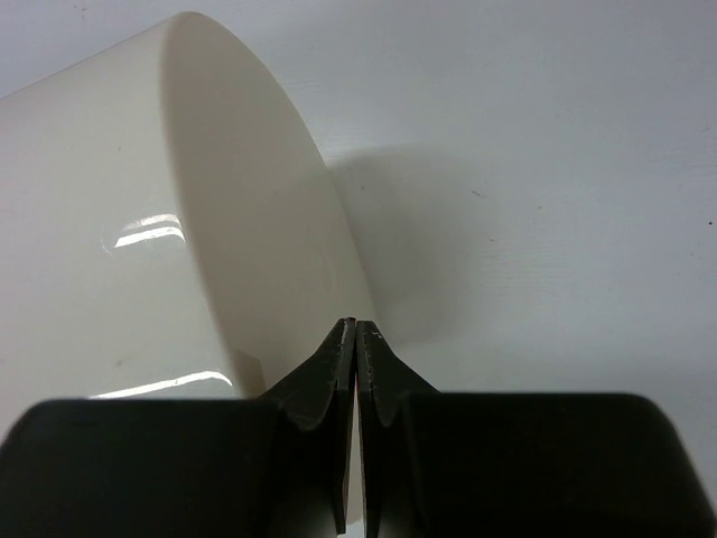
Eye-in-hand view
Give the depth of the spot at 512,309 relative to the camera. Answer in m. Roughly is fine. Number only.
0.33
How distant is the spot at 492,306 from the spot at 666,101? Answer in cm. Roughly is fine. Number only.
19
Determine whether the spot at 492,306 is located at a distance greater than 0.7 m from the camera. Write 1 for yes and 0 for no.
0
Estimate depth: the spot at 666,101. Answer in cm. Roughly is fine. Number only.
31
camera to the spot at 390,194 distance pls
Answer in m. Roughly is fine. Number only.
0.35
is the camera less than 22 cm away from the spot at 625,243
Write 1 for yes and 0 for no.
0
